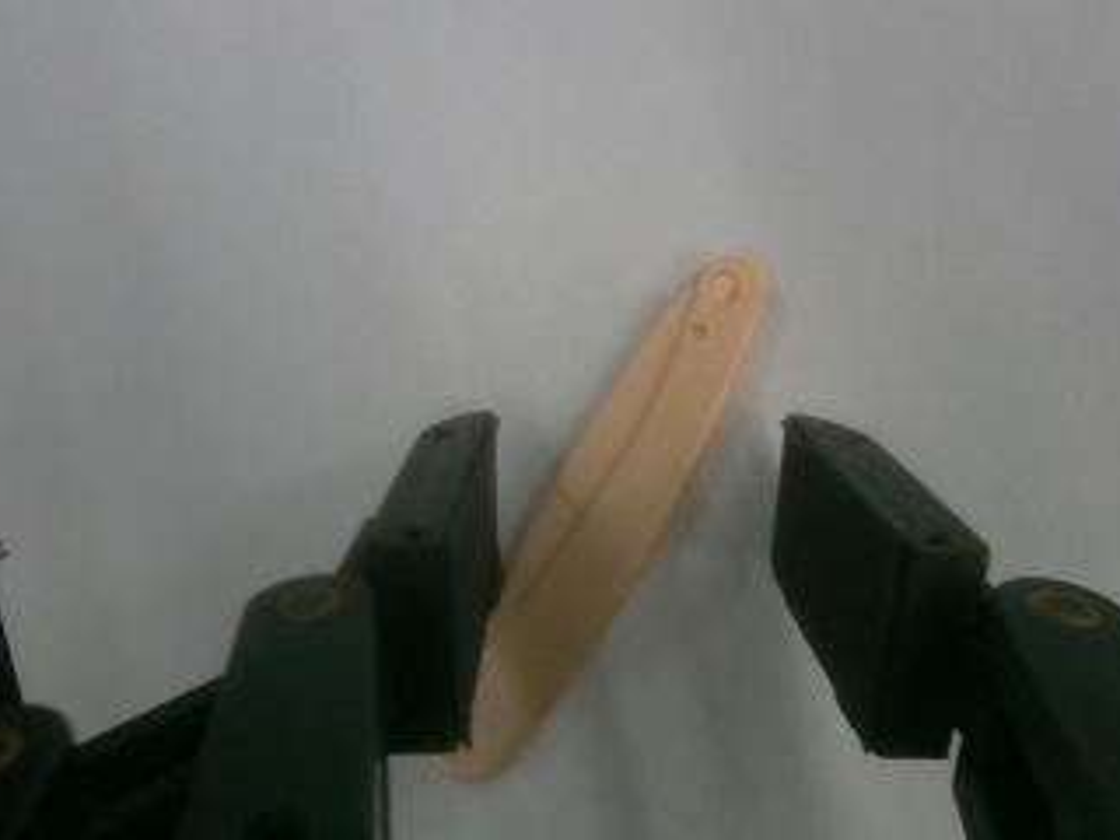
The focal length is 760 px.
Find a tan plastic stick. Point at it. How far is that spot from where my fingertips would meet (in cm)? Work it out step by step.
Where the fingertips would meet: pixel (629, 464), depth ≈ 11.2 cm
Tan plastic stick: pixel (617, 509), depth ≈ 10.7 cm
Forward = object depth − fingertip depth = 10.7 − 11.2 = -0.5 cm
Right of the fingertips ≈ -0.2 cm
Down from the fingertips ≈ 0.6 cm
Straight-line distance = √(forward² + right² + down²) = √((-0.5)² + (-0.2)² + 0.6²) = 0.8 cm
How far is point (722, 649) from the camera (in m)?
0.11
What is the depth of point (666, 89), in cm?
11.6
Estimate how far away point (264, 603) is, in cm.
6.4
